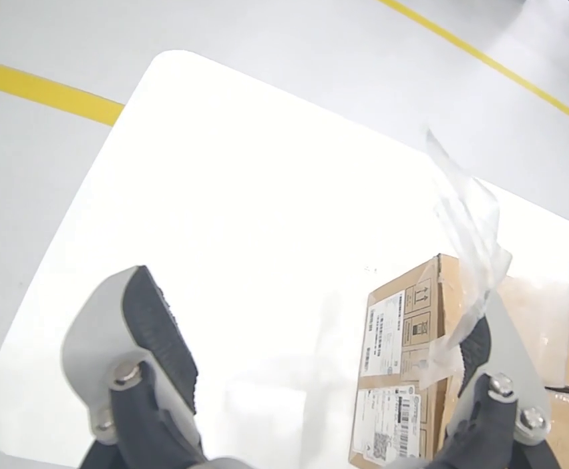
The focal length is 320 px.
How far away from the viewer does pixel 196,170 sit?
The distance between the lens and pixel 196,170 is 18.9 in.

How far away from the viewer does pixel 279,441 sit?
The distance between the lens and pixel 279,441 is 14.2 in.

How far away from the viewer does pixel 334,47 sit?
The distance between the lens and pixel 334,47 is 65.8 in.

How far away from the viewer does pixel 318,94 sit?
The distance between the lens and pixel 318,94 is 59.5 in.

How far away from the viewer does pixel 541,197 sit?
The distance between the lens and pixel 541,197 is 67.1 in.

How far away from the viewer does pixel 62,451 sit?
The distance between the lens and pixel 62,451 is 12.2 in.

